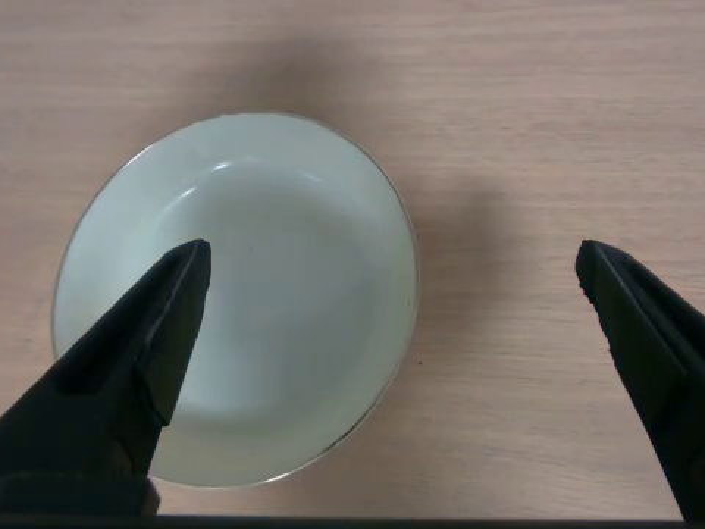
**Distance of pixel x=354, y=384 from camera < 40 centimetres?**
yes

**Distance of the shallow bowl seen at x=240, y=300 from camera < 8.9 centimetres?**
no

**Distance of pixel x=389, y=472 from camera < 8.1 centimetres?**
no

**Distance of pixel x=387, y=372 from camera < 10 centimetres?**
no

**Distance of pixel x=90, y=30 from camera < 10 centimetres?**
no

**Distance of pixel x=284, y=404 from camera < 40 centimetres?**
yes

